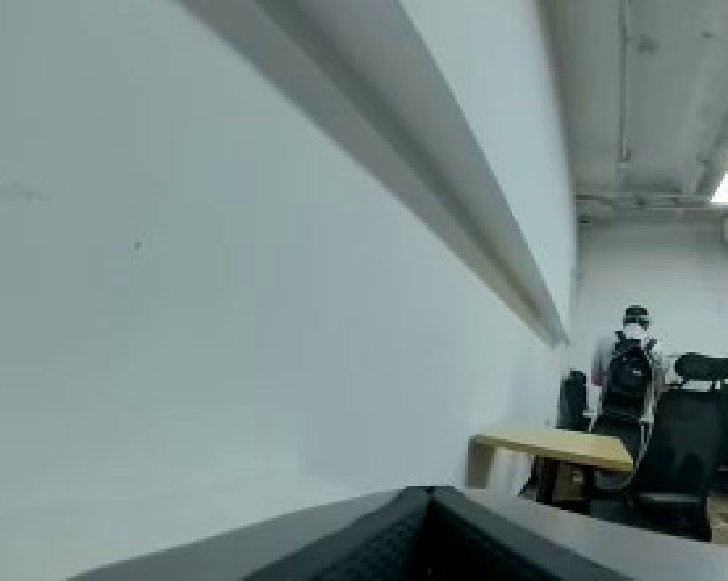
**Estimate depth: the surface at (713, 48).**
From where the picture was taken, the surface at (713, 48) is about 1.94 m away.

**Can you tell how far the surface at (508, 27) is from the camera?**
Along the camera's viewing axis, the surface at (508, 27) is 1.14 m out.

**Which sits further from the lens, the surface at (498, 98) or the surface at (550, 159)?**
Checking the surface at (550, 159) against the surface at (498, 98), the farther from the camera turns out to be the surface at (550, 159).

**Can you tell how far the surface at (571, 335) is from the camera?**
The surface at (571, 335) lies at roughly 4.35 m from the camera.

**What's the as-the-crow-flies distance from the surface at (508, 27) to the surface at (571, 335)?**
A straight line from the surface at (508, 27) to the surface at (571, 335) would be 4.06 m long.

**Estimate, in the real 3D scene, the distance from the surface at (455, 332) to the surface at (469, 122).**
The actual distance between the surface at (455, 332) and the surface at (469, 122) is close to 0.72 m.

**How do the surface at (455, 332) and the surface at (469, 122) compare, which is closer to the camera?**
Comparing the surface at (455, 332) with the surface at (469, 122), the nearer to the camera is the surface at (469, 122).

